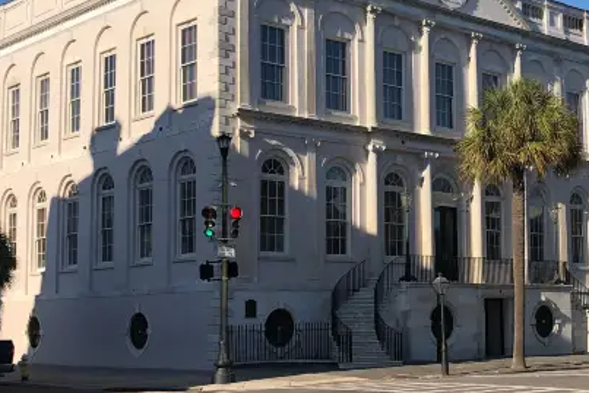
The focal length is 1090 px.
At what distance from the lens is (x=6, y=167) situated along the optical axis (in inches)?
1863

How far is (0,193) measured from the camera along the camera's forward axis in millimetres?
47506

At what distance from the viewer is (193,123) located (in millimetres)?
36620

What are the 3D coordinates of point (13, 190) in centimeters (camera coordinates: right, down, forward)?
(-1161, -25, 4665)

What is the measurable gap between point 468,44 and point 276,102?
1040cm

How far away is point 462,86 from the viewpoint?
4365 centimetres

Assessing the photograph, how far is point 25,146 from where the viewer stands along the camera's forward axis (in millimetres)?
46078

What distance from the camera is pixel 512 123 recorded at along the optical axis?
1354 inches

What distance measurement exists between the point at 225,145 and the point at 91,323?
43.0ft

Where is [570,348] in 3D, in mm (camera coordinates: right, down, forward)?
(11107, 6127, 43119)

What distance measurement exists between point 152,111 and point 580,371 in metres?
17.2

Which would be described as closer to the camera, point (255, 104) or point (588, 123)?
point (255, 104)

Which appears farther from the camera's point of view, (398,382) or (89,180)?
(89,180)

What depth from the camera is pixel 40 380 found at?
32658 mm

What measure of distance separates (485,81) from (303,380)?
19671 mm

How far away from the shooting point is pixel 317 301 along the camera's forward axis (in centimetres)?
3736

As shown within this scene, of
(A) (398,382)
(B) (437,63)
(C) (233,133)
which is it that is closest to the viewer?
(A) (398,382)

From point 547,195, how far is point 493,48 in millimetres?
6689

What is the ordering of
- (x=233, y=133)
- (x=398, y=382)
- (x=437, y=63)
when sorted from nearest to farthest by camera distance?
(x=398, y=382)
(x=233, y=133)
(x=437, y=63)

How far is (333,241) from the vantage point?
3871 cm

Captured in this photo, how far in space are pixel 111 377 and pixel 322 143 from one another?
11.0 m

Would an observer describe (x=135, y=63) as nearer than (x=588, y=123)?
Yes

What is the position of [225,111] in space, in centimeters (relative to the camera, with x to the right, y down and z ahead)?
(-221, -276, 3573)
